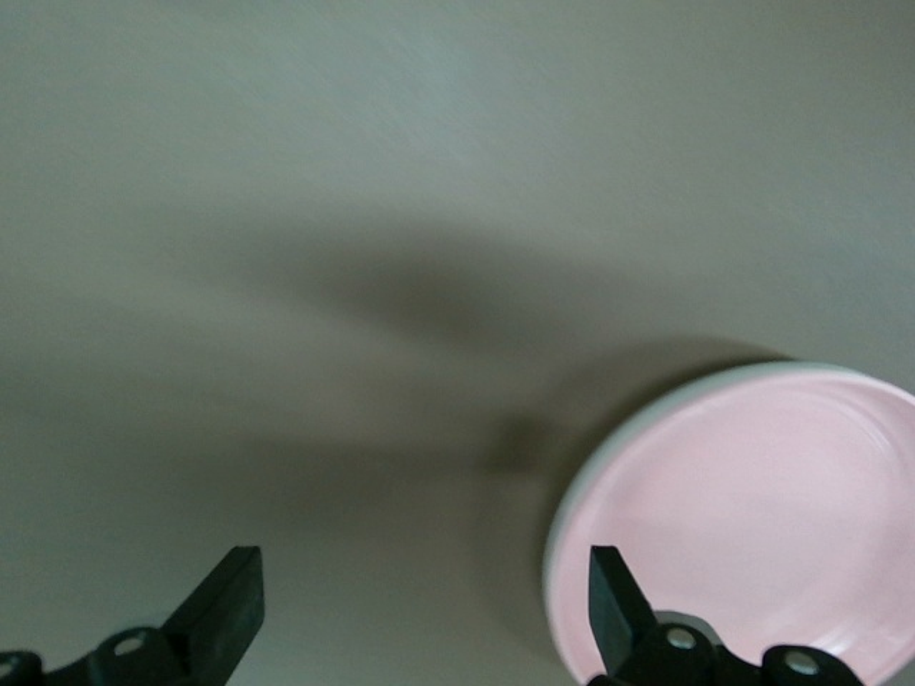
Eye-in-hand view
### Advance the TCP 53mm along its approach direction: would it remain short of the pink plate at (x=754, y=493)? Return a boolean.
true

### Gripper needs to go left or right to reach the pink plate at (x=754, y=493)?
right

